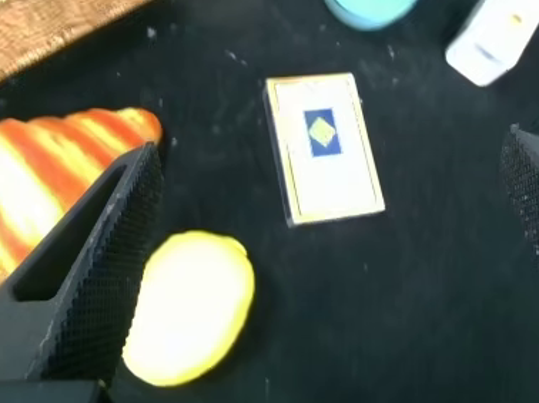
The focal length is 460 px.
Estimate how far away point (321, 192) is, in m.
0.29
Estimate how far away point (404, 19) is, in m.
0.37
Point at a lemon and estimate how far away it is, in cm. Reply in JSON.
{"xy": [198, 275], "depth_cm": 22.4}
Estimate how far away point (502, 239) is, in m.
0.33
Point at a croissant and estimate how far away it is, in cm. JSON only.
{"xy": [43, 158], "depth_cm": 22.8}
